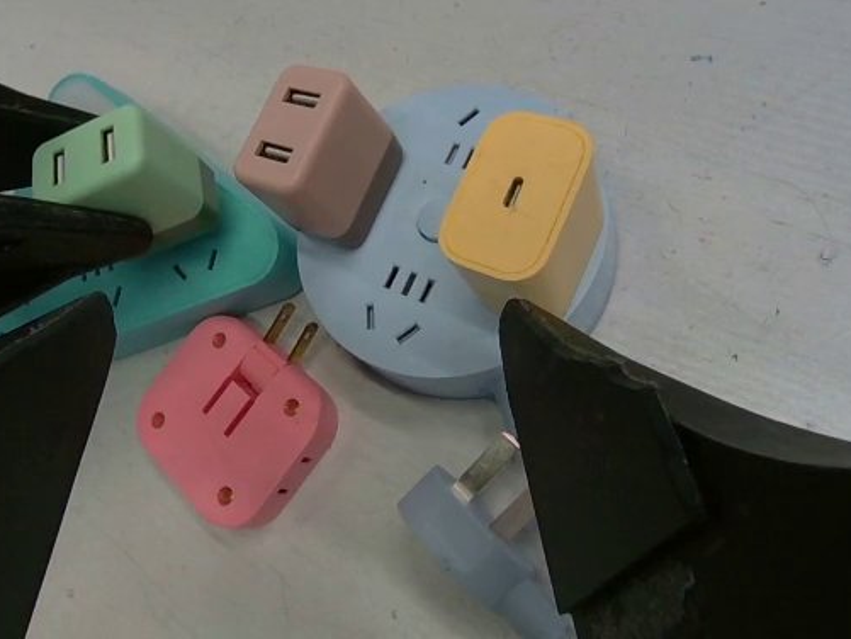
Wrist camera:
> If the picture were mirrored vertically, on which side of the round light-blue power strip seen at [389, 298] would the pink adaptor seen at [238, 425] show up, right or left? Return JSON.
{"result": "left"}
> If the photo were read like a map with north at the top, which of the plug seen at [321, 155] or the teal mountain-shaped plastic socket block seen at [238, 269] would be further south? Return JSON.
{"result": "the teal mountain-shaped plastic socket block"}
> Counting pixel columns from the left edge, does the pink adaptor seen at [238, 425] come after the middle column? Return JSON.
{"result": "no"}
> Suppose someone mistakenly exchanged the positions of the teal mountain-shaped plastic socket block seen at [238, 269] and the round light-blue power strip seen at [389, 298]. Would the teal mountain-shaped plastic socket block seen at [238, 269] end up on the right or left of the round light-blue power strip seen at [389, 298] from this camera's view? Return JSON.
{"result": "right"}
